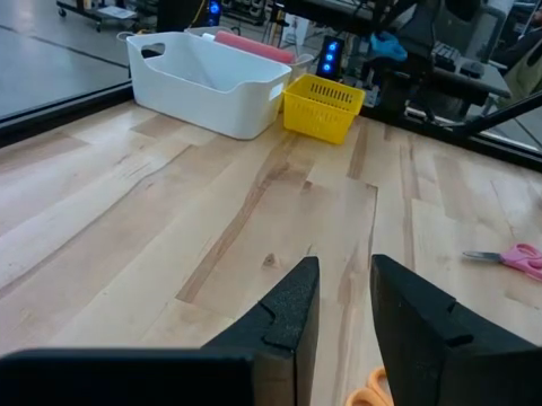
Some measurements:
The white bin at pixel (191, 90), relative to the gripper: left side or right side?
left
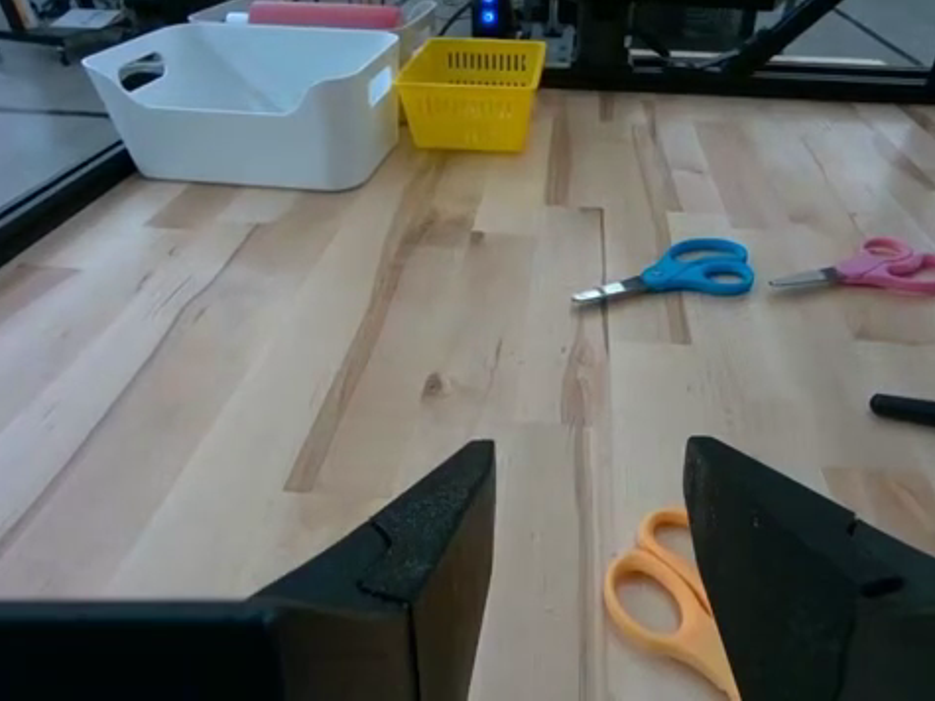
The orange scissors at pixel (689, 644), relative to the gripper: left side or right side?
right
